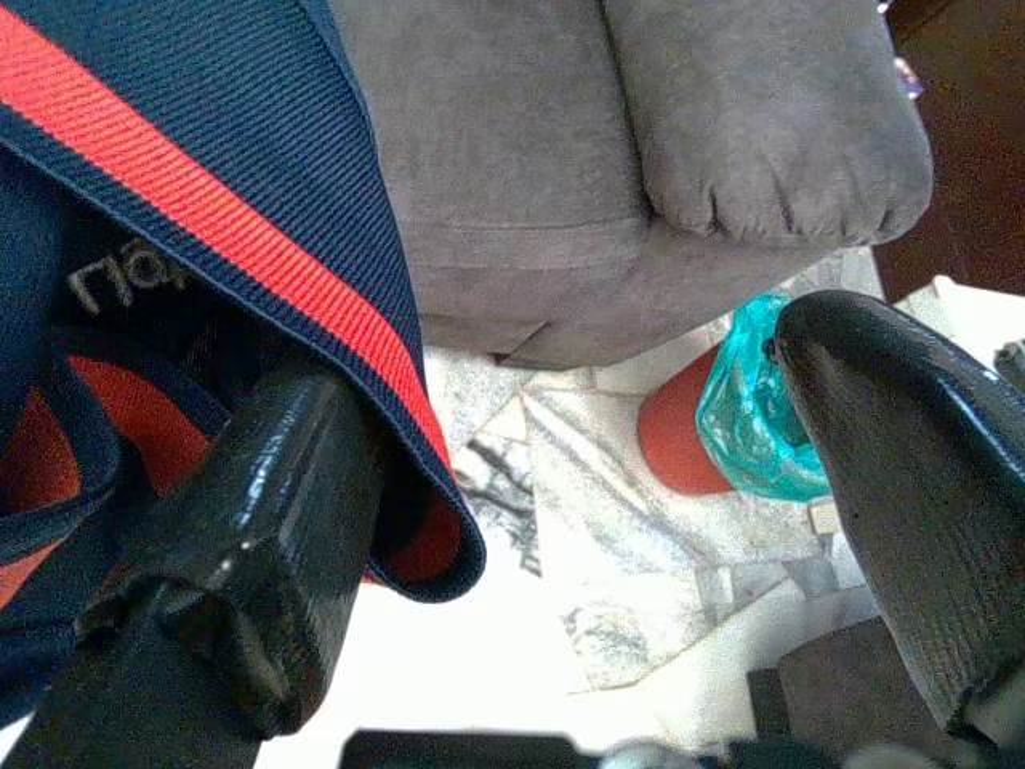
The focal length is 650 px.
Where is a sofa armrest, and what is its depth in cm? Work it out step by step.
Position in the image: (780, 135)
Edge pixels: (635, 124), (920, 124)
Apparent size = 920 − 635 = 285 px
Real size ≈ 26.0 cm
Distance = focal length × real size ÷ apparent size = 650 × 26.0 ÷ 285 = 59.3 cm
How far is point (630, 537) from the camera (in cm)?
98.6
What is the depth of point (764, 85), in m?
0.57
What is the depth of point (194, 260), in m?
0.07
